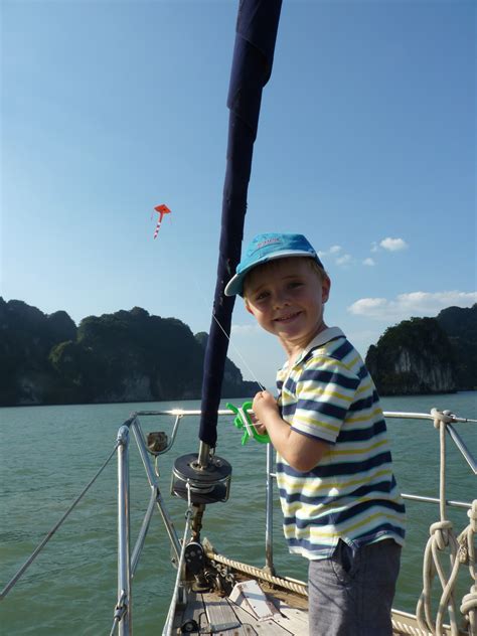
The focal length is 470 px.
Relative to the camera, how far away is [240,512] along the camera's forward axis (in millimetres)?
7840

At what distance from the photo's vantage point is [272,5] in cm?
125

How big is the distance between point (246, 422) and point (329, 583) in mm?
442

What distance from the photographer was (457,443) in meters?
2.07

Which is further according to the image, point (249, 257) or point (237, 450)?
point (237, 450)

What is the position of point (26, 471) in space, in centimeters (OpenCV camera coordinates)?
(-636, 461, 1408)

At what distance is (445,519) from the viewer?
209 centimetres

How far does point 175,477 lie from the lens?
7.86 feet

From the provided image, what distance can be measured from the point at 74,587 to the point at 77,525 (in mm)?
2468

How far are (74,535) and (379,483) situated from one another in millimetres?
7305

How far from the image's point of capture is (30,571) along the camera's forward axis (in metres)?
5.96

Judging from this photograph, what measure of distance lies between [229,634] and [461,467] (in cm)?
1263

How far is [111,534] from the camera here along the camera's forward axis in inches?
281

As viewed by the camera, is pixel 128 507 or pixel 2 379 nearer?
pixel 128 507

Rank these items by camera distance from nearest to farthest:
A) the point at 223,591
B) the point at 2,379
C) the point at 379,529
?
the point at 379,529 < the point at 223,591 < the point at 2,379

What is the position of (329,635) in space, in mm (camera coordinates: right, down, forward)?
(213, 743, 1097)

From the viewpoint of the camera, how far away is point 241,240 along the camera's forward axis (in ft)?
5.41

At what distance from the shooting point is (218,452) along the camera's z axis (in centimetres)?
1558

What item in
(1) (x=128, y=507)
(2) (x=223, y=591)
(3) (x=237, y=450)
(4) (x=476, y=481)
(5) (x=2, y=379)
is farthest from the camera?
(5) (x=2, y=379)

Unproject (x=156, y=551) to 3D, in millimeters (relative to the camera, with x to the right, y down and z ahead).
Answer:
(-1084, 3093, 6195)

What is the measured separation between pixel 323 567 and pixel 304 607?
161cm

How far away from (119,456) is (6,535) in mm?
7135

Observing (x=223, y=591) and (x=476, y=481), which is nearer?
(x=223, y=591)
